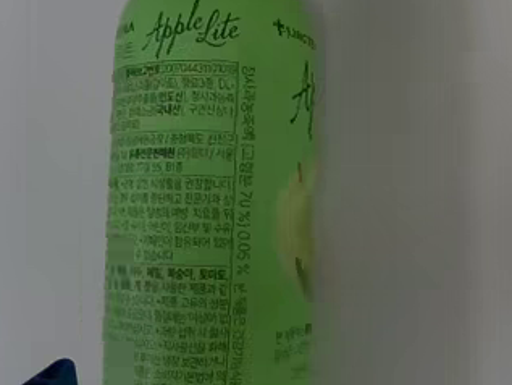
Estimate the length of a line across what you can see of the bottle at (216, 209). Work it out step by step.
Physical span ≈ 5.8 cm
Edges: (108, 207), (309, 211)
Span in the image = √((309 − 108)² + (211 − 207)²) = 201 px
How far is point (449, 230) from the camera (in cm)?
21.8
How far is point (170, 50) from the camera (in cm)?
17.4
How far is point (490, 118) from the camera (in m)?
0.219
